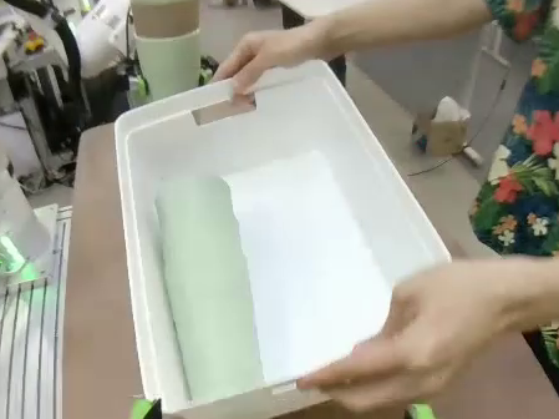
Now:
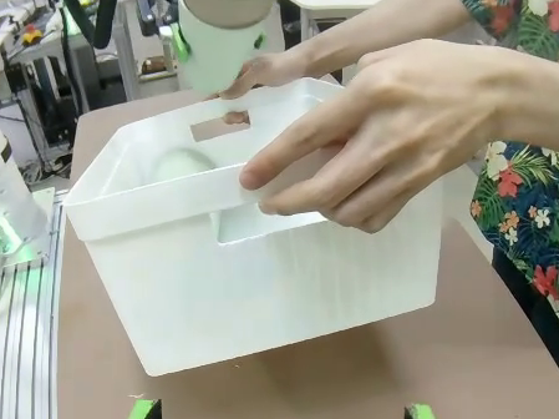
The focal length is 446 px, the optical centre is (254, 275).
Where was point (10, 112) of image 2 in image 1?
[13, 121]
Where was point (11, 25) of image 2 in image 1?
[14, 32]
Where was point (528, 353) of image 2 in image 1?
[525, 381]
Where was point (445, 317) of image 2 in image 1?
hidden
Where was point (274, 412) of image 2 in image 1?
out of view
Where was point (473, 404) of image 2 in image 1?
out of view
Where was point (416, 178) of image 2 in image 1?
moved
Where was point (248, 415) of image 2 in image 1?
out of view
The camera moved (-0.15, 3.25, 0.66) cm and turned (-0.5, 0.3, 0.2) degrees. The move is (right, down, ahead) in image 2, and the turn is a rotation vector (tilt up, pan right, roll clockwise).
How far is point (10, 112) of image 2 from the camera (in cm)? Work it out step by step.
Match in image 1: (13, 121)
Lens distortion: too large to triangulate
Depth by eye ≈ 232.3 cm
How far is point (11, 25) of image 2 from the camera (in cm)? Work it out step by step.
Match in image 1: (14, 32)
Lens distortion: too large to triangulate
Depth by eye ≈ 224.4 cm
